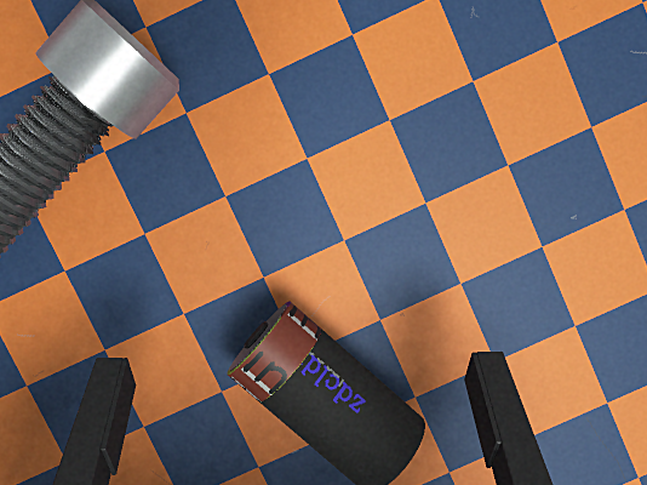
the battery near <328, 399> distance from lens: 15.6 cm
farther from viewpoint pixel <387, 297> vs the bolt near <47, 140>: Pixel <387, 297>
lens-to-pixel <572, 95> distance: 17.8 cm
distance camera to pixel <133, 334>: 17.8 cm
distance from the battery near <328, 399> to pixel <496, 72>: 10.2 cm
pixel <288, 142> observed depth: 17.6 cm
range to pixel <607, 118>: 17.9 cm
